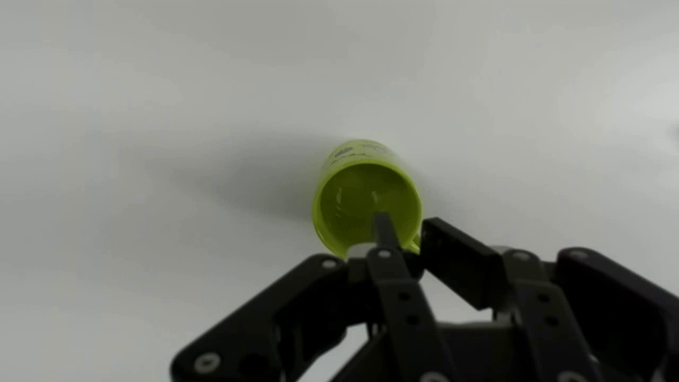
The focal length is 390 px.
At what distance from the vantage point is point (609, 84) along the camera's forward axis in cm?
35.9

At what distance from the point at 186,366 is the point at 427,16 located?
342mm

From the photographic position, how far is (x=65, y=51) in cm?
35.5

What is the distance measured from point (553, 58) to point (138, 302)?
0.49 meters

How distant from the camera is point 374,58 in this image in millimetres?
354

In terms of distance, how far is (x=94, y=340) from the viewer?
456 millimetres

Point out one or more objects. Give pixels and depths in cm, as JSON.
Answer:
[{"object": "cup", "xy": [366, 153], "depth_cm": 29.5}]

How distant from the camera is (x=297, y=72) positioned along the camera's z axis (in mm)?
359

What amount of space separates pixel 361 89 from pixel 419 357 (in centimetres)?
31.5

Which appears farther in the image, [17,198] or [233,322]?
[17,198]

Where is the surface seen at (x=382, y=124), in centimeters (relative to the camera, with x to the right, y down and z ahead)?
(4.0, -6.5, 37.3)

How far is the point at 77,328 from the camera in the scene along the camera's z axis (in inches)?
17.74

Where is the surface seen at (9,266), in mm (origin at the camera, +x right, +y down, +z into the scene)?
(-364, 81, 427)

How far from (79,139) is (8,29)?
0.11m

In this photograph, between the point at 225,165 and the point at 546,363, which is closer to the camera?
the point at 546,363

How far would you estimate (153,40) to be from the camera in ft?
1.15

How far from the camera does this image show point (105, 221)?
0.41 meters
